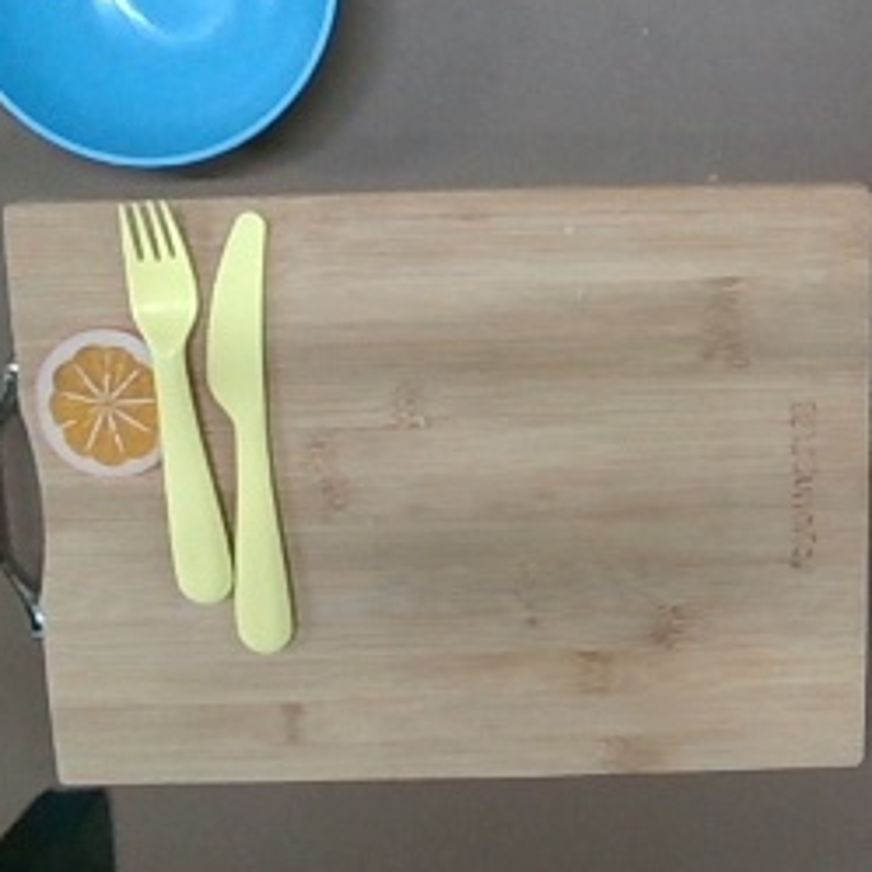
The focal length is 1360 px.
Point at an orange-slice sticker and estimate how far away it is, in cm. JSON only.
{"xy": [96, 379], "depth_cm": 52.3}
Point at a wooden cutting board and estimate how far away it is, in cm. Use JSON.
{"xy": [572, 414], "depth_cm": 53.2}
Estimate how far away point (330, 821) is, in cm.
56.8
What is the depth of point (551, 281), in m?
0.523
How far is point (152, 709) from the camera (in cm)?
55.0
